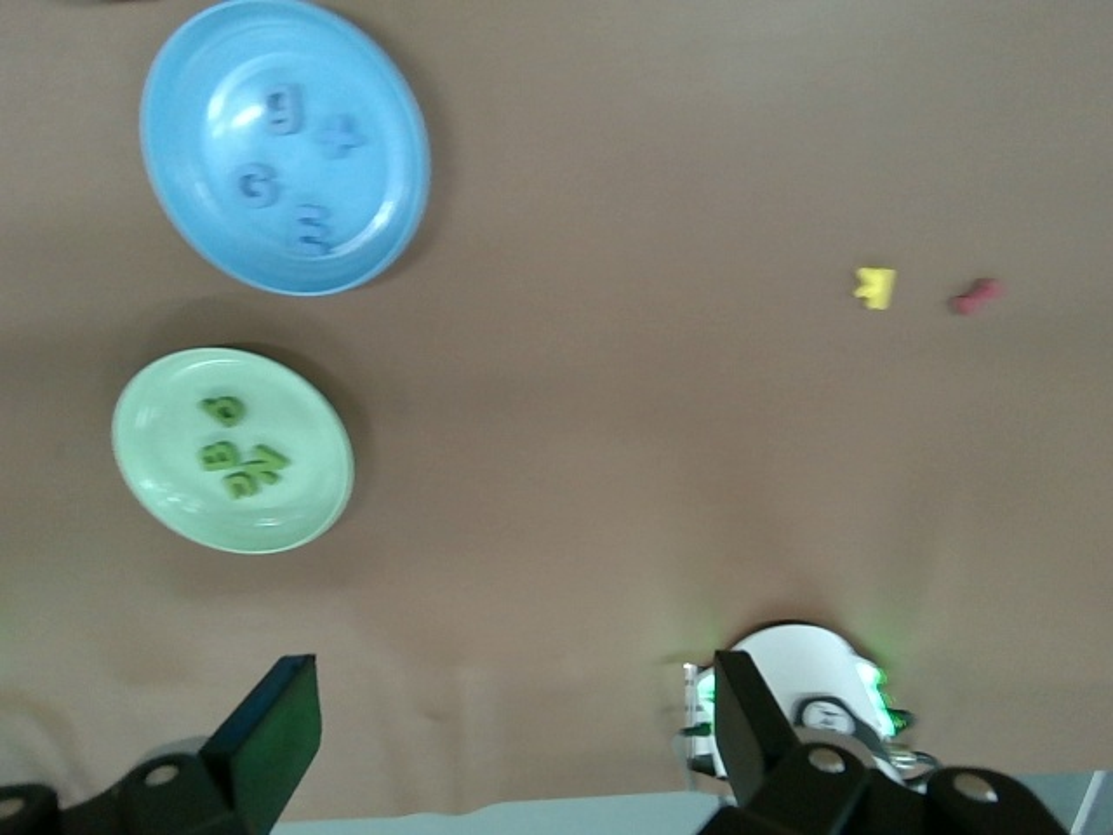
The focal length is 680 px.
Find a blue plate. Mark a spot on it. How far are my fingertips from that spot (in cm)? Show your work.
Where the fingertips would meet: at (516, 665), depth ≈ 16.4 cm
Blue plate: at (284, 129), depth ≈ 48.5 cm
Ahead = object depth - fingertip depth = 48.5 - 16.4 = 32.1 cm
Right of the fingertips ≈ -19.0 cm
Down from the fingertips ≈ -27.1 cm
Total distance = sqrt(ahead^2 + right^2 + down^2) = sqrt(32.1^2 + (-19.0)^2 + (-27.1)^2) = 46.1 cm
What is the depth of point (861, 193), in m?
0.513
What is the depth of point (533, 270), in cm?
53.5
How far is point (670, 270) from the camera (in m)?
0.536
